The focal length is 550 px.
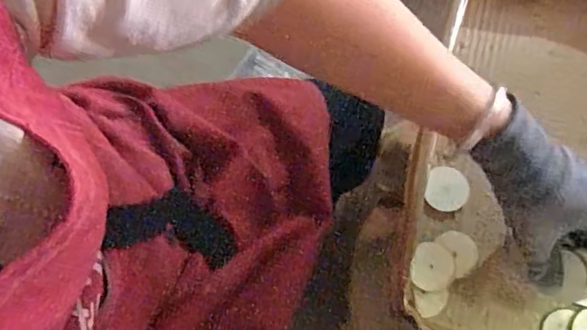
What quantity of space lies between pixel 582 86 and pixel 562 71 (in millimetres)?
25

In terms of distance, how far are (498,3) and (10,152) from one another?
1.682 ft

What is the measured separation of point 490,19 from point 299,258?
0.32 meters

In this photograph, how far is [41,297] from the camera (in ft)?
0.95

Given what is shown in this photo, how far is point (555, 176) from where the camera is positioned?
0.40 metres

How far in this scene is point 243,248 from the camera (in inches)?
21.14

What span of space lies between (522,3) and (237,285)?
0.42 meters

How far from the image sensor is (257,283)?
0.52 metres

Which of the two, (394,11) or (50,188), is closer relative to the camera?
(50,188)

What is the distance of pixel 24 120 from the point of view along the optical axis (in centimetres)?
24.9

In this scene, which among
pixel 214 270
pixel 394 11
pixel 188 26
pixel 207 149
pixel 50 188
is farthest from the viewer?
pixel 207 149

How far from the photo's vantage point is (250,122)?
1.955 feet

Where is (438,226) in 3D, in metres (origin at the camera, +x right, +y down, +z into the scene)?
(0.134, 0.057, 0.505)

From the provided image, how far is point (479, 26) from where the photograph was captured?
1.882 feet

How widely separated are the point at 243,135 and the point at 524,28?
0.32 m

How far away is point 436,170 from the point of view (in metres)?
0.52

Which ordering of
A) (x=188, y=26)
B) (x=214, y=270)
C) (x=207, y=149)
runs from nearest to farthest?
(x=188, y=26)
(x=214, y=270)
(x=207, y=149)

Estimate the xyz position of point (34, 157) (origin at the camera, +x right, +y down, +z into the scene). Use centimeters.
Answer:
(-12.5, -0.4, 26.4)

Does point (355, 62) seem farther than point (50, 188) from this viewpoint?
Yes

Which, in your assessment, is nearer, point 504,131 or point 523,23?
point 504,131

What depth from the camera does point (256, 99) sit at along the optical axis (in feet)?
2.05

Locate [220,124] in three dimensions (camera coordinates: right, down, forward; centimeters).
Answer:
(-7.8, -4.4, 58.7)

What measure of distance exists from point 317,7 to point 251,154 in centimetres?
23.3
